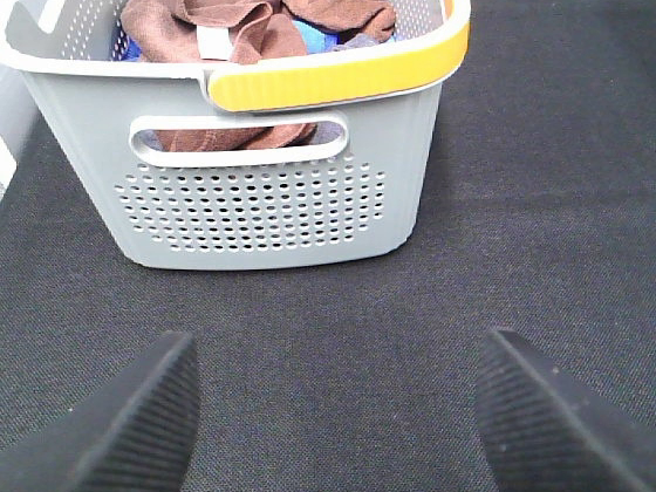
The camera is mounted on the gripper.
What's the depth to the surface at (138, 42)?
45.3 cm.
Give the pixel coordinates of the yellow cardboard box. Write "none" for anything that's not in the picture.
none
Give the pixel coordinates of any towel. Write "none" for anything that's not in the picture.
(175, 18)
